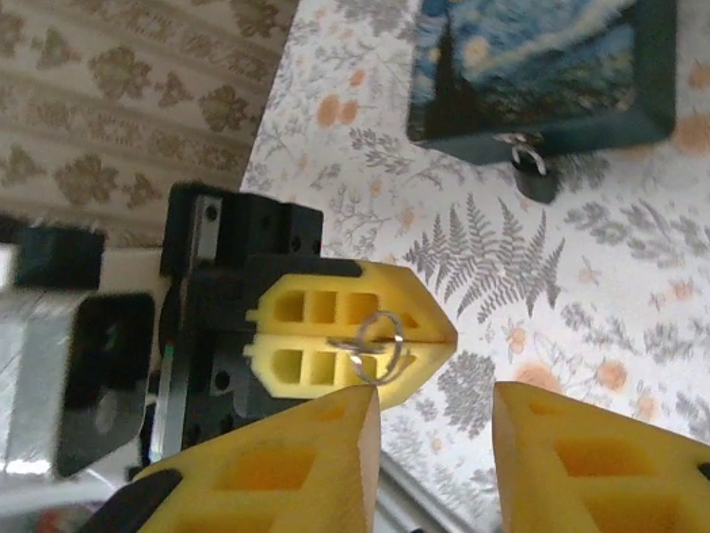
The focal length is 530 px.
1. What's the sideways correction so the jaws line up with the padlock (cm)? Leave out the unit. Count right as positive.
7
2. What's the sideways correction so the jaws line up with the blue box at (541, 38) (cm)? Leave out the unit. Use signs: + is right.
7
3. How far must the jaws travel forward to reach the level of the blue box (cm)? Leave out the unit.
28
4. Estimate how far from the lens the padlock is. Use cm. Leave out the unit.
37
